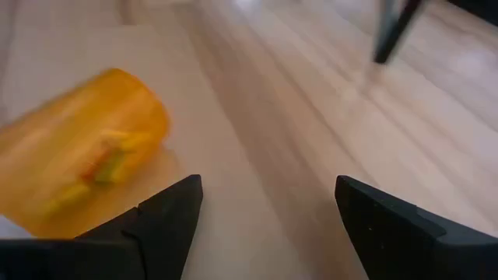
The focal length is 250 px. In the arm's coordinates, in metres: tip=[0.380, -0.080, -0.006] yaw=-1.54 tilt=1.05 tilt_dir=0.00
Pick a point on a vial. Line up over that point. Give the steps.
Vial: at (78, 148)
Spot straight below the gripper: (270, 186)
Error right in the picture ≈ -0.072 m
Error up in the picture ≈ -0.001 m
Picture right, in the arm's axes = (cos(yaw), sin(yaw)) = (cos(-1.54), sin(-1.54)) = (0.031, -1.000)
Picture up, in the arm's axes = (-sin(yaw), cos(yaw)) = (1.000, 0.031)
Move = error right · picture right + error up · picture up = -0.072 · (0.031, -1.000) + (-0.001) · (1.000, 0.031) = (-0.003, 0.072) m
Goal = tip + move = (0.380, -0.080) + (-0.003, 0.072) = (0.377, -0.008) m
Distance to move = √((-0.003)² + 0.072²) = 0.072 m
Lined up already (within 0.02 m)? 0.072 ≥ 0.02, so no
